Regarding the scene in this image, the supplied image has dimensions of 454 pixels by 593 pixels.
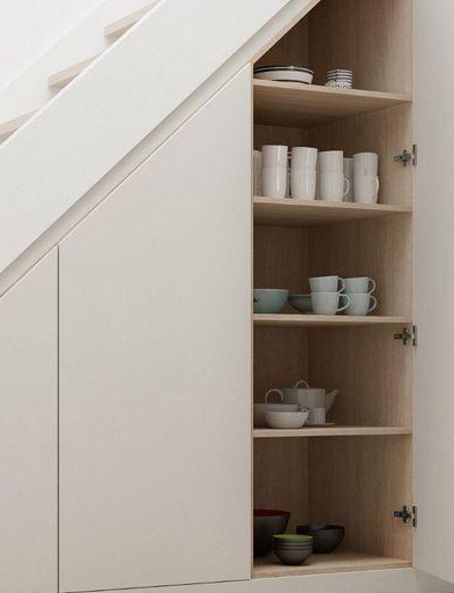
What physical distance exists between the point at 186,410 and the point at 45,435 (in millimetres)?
384

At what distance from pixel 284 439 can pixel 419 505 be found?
0.65 metres

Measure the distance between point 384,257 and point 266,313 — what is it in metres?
0.41

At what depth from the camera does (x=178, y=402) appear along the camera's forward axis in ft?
10.7

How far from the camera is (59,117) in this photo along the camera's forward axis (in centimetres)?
309

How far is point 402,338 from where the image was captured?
11.9 ft

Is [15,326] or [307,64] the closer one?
[15,326]

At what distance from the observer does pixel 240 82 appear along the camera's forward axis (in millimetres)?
3363

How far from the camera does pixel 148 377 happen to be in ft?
10.5

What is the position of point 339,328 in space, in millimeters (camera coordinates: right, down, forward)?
(346, 100, 3953)

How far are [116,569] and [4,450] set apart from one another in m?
0.42

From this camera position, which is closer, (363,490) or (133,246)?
(133,246)

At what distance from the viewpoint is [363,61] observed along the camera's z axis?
3857mm

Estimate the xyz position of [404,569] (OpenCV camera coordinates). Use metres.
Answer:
(0.49, 0.75, 3.56)

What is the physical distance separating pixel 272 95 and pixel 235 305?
0.63 m

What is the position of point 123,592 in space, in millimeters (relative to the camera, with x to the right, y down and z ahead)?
(-257, 730, 3160)

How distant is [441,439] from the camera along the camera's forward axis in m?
3.46

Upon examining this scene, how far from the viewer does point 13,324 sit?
10.0ft

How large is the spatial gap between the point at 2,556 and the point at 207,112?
4.03 ft

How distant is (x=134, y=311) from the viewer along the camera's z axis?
3205mm
